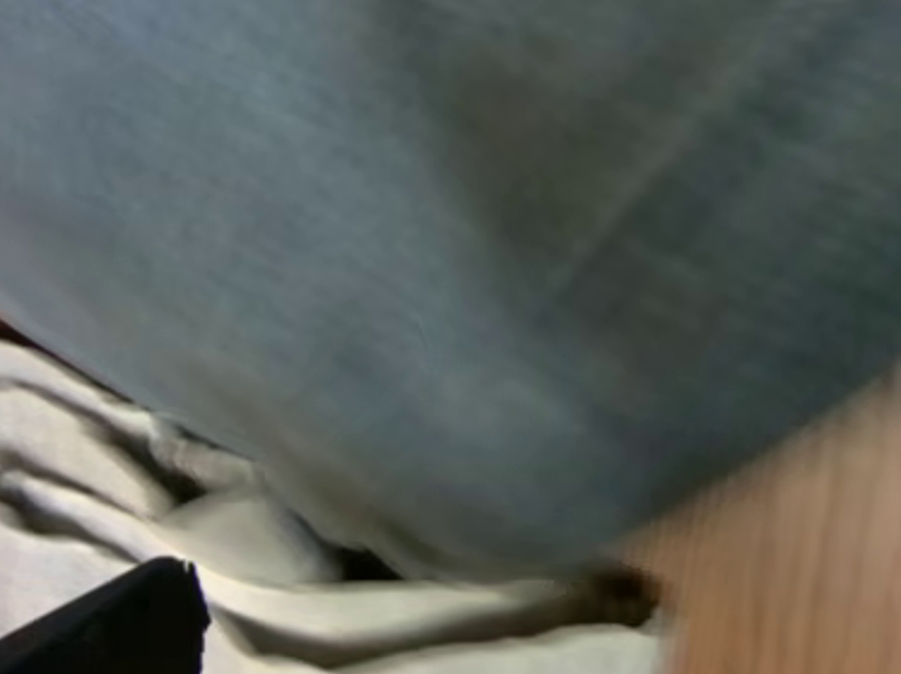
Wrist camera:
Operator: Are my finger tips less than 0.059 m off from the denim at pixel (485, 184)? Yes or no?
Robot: No.
